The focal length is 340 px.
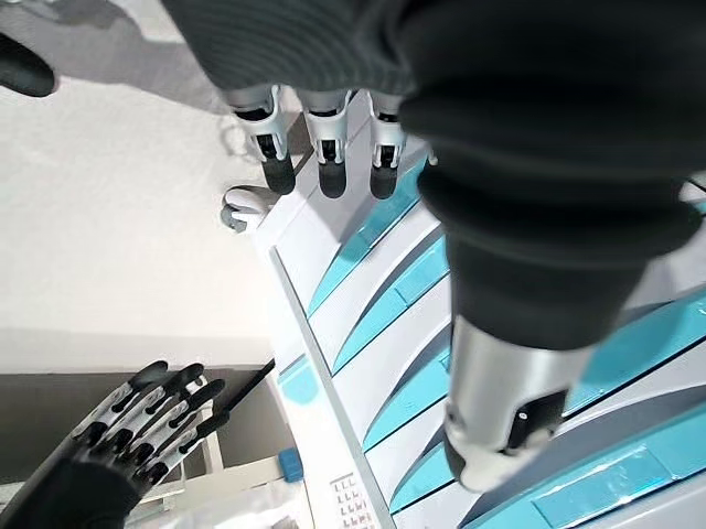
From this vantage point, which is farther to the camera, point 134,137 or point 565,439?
point 134,137

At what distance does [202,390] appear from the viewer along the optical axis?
231 millimetres

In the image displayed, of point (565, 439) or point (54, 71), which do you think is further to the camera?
point (54, 71)

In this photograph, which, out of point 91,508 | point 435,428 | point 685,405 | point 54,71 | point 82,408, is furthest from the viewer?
point 82,408

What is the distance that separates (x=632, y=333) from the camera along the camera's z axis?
0.944ft

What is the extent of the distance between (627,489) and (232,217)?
0.76 m

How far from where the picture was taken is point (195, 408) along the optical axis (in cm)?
22.6

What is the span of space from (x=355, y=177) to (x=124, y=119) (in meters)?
0.45

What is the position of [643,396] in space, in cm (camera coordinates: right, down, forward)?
(23.7, 8.5, 27.6)

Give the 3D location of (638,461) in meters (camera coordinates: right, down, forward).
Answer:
(0.229, 0.135, 0.272)

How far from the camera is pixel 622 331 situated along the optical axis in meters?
0.29

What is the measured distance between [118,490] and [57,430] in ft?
4.43

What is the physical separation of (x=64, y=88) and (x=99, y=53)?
84 millimetres

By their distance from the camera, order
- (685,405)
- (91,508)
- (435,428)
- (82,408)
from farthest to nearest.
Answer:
(82,408) > (435,428) > (685,405) > (91,508)

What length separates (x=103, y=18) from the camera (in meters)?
0.53

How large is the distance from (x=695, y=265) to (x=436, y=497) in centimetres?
32.0

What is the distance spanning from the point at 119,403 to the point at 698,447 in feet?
1.32

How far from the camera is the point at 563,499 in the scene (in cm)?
29.9

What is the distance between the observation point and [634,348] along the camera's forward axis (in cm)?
28.6

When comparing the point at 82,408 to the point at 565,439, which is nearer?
the point at 565,439

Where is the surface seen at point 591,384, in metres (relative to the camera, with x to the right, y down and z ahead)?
(0.212, 0.081, 0.299)

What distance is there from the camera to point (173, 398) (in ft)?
0.74

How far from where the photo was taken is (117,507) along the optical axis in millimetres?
194
